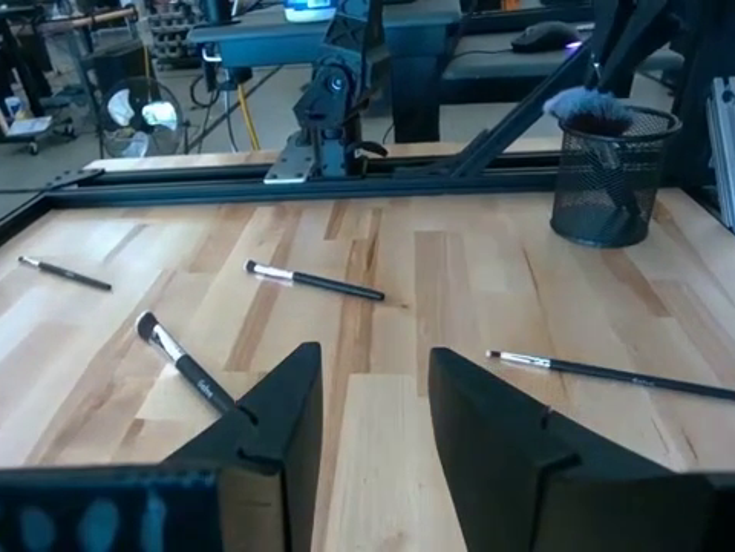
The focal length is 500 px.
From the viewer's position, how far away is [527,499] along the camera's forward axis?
0.07 metres

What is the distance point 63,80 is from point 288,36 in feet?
14.44

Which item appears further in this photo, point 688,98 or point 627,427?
point 688,98

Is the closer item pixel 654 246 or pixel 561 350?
pixel 561 350

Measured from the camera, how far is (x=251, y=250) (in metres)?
0.47

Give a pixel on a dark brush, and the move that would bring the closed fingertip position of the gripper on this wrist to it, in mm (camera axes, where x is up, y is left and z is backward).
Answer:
(187, 368), offset (-42, 125, -216)

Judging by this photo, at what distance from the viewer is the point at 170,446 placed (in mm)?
282

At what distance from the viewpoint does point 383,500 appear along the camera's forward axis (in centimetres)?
24.9

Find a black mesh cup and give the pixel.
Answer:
(604, 183)

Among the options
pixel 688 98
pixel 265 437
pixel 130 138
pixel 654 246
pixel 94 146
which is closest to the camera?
pixel 265 437

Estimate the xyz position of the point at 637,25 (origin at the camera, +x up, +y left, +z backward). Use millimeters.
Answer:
(175, -188, -357)

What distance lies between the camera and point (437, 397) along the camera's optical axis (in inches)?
3.91

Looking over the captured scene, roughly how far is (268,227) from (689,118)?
1.394 feet

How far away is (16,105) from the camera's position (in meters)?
3.61

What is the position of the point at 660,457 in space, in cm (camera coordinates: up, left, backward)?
(-9.4, -15.0, -26.2)

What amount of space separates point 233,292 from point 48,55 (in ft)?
15.24

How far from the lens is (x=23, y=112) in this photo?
3660 mm

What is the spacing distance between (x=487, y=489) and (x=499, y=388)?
0.055 feet

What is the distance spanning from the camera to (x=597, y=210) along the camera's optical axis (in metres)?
0.43
